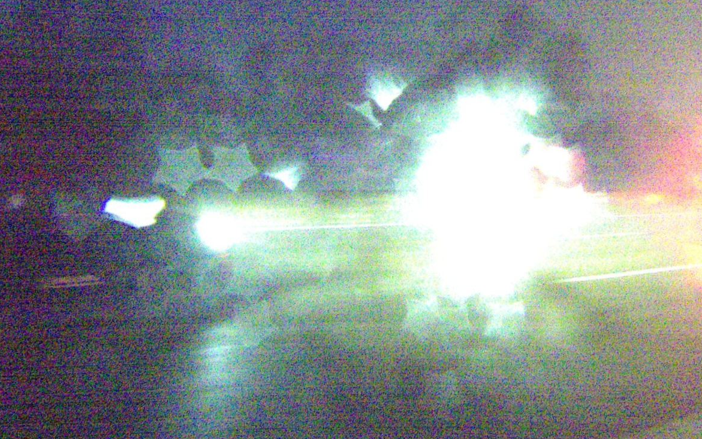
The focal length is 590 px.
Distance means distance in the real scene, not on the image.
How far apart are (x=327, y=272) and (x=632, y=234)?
833 centimetres

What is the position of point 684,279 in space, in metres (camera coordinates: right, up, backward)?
(4.61, -0.80, -7.79)

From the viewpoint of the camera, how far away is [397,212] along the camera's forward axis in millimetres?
16575

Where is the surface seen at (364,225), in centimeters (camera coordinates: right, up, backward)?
(35, -14, -1413)

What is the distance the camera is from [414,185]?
16911mm

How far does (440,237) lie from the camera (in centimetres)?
1184

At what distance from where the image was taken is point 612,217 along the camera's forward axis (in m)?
17.2

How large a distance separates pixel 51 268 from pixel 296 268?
3.12m

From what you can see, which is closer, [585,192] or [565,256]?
[565,256]

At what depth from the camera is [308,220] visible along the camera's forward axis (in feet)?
50.1

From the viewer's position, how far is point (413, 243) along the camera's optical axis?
11.0m

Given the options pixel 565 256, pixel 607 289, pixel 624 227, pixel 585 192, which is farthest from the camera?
pixel 585 192

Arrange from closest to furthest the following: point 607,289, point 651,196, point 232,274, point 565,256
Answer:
point 607,289 → point 232,274 → point 565,256 → point 651,196

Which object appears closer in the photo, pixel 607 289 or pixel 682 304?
pixel 682 304

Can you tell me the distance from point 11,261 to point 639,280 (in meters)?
7.26

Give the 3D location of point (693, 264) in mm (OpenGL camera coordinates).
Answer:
(5451, -709, -8972)

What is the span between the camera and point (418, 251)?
1030 cm

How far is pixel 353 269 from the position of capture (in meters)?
8.53

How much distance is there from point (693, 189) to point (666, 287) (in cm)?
1866

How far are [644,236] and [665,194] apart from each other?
1128 centimetres

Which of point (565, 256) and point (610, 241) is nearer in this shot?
point (565, 256)

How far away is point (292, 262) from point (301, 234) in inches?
127

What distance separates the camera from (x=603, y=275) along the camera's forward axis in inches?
323
